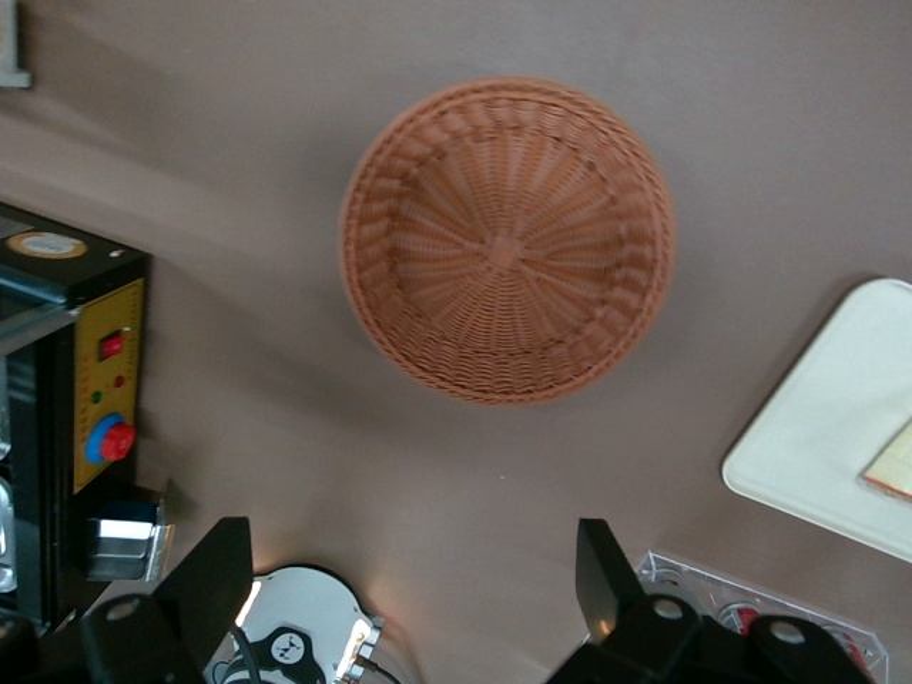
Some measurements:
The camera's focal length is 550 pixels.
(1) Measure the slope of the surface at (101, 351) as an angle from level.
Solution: 88°
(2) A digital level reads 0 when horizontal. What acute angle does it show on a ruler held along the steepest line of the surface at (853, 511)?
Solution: 1°
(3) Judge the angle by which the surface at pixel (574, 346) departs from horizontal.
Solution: 51°
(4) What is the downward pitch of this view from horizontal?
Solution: 66°
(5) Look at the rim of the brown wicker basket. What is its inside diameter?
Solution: 27.5 cm
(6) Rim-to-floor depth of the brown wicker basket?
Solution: 4.6 cm
